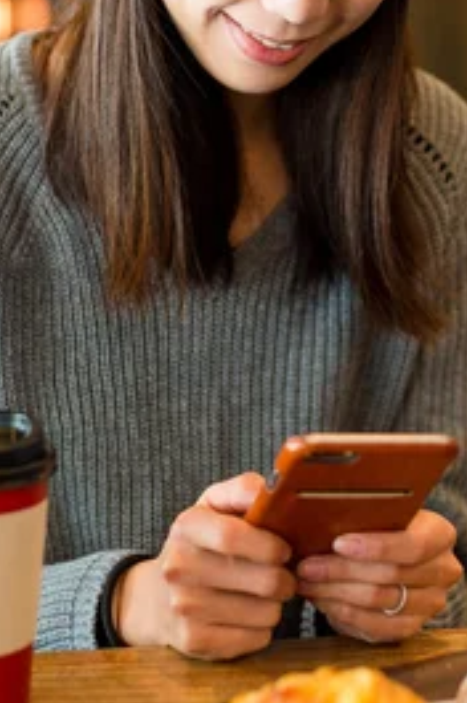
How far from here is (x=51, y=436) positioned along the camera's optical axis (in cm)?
164

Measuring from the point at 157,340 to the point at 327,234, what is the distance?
0.17m

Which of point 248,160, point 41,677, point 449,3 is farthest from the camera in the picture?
point 449,3

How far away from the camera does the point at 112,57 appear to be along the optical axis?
1.60 meters

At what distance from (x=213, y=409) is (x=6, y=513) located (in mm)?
565

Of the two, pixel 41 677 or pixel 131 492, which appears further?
pixel 131 492

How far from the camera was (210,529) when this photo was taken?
126cm

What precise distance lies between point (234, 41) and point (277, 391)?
0.33m

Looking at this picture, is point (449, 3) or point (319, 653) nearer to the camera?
point (319, 653)

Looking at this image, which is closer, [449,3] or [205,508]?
[205,508]

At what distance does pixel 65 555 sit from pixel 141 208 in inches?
11.4

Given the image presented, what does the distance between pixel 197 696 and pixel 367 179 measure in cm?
59

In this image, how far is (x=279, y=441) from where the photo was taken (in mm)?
1708

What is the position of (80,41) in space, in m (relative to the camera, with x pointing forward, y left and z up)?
(1.65, 0.13, 0.25)

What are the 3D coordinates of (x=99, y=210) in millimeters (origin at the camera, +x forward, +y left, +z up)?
(1611, 107, 112)

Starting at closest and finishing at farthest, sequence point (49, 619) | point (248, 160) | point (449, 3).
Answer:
point (49, 619) < point (248, 160) < point (449, 3)

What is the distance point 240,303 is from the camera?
65.6 inches

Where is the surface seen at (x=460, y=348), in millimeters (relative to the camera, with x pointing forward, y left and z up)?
(1751, -197, 2)

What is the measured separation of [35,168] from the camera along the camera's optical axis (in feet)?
5.30

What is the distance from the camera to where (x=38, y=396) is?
1.63m

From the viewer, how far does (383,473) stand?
119 centimetres

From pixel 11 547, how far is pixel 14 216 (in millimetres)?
516

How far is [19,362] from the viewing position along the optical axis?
63.6 inches
